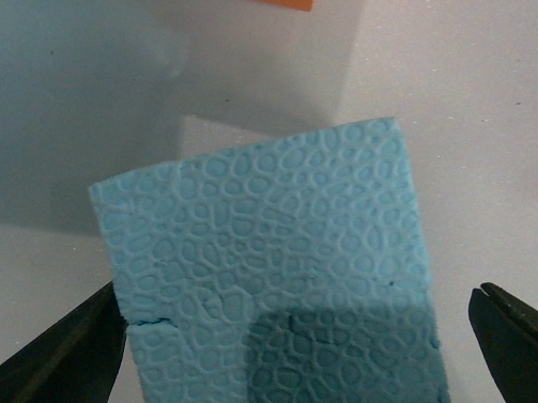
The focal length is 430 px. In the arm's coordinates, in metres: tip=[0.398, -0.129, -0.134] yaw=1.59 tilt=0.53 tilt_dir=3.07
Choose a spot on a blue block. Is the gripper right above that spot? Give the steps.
Blue block: pixel (264, 287)
Spot straight below the gripper: (295, 295)
Error right in the image ≈ -0.010 m
Error up in the image ≈ 0.006 m
Image right, in the arm's axes = (cos(yaw), sin(yaw)) = (cos(1.59), sin(1.59)) = (-0.019, 1.000)
Image up, in the arm's axes = (-sin(yaw), cos(yaw)) = (-1.000, -0.019)
Move = error right * image right + error up * image up = -0.010 * (-0.019, 1.000) + 0.006 * (-1.000, -0.019) = (-0.006, -0.010) m
Target = tip + move = (0.398, -0.129) + (-0.006, -0.010) = (0.392, -0.139) m
Length of the move = sqrt((-0.006)^2 + (-0.010)^2) = 0.012 m
Lined up (within 0.02 m)? 0.012 < 0.02, so yes
